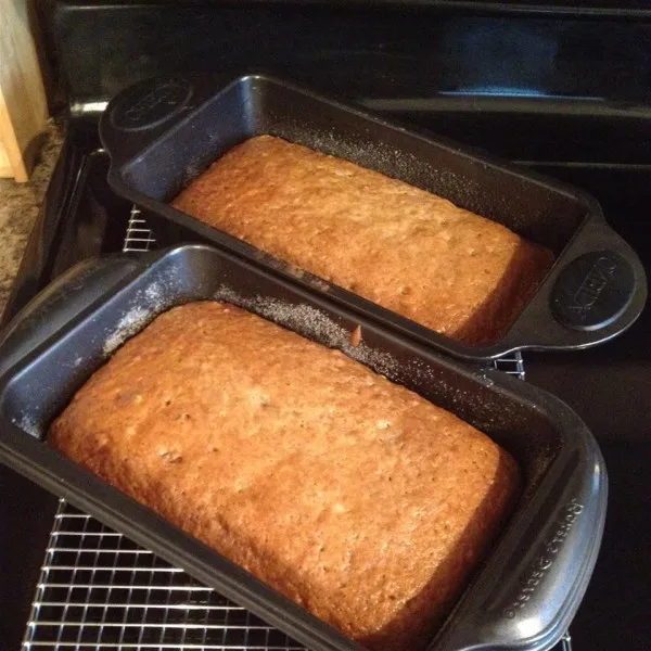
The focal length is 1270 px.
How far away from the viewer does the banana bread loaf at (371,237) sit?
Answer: 66.6 cm
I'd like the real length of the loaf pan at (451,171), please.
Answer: 30.1 cm
